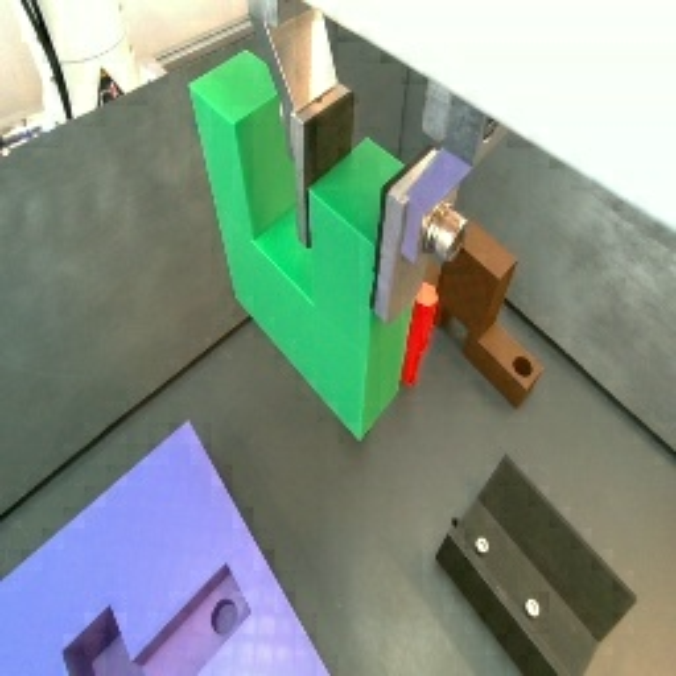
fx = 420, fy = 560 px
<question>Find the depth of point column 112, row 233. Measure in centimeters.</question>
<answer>40.0 cm</answer>
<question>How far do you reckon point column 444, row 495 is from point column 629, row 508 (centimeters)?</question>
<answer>17.1 cm</answer>
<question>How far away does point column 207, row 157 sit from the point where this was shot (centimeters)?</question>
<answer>19.3 cm</answer>
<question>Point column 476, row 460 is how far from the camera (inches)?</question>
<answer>15.8 in</answer>
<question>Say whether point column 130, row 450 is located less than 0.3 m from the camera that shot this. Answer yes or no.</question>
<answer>no</answer>
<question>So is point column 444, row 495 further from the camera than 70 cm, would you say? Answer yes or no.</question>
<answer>no</answer>
